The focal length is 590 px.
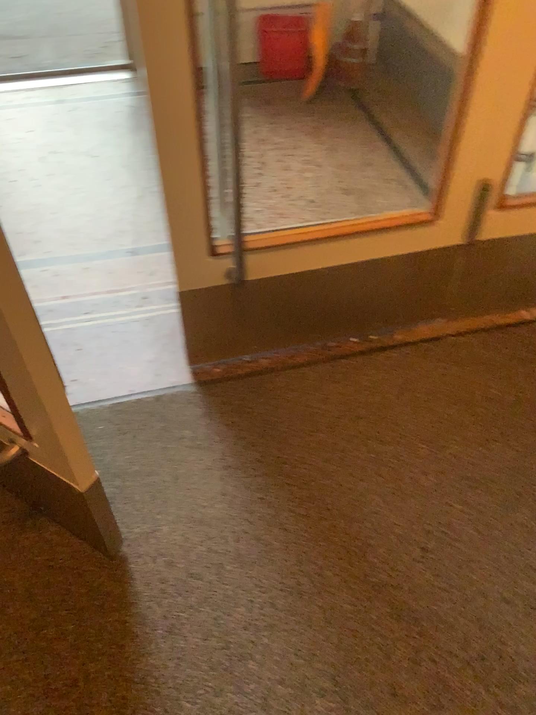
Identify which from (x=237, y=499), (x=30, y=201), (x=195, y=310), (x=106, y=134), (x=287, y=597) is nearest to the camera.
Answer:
(x=287, y=597)

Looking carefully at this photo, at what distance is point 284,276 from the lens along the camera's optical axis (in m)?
1.66

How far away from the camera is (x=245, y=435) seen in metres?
1.65

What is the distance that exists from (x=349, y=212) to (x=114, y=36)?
2182 millimetres

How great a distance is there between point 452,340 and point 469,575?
78 cm

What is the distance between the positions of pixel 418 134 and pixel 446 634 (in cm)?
228

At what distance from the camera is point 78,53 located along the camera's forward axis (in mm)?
3699

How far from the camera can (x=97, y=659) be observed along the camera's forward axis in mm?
1245

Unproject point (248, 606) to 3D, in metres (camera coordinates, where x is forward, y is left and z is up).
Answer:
(1.32, 0.04, -0.57)

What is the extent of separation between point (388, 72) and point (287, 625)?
284cm

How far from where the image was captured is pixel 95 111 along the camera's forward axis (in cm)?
311

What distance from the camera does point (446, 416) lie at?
1.69 meters

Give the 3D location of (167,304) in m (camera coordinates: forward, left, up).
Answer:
(2.04, 0.34, 0.16)

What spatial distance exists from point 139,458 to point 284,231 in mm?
722

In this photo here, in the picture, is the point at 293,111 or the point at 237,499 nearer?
the point at 237,499

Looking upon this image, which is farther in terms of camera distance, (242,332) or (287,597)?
(242,332)

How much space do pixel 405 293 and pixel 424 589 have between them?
89 cm

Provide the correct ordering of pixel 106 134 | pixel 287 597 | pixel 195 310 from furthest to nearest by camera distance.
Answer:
pixel 106 134, pixel 195 310, pixel 287 597

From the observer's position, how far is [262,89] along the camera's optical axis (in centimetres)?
328

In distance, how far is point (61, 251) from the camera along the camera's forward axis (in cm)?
224

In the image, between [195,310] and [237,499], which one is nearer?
[237,499]

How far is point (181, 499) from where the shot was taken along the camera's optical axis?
151 cm

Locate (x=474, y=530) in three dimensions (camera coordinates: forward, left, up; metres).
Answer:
(1.45, -0.51, -0.44)
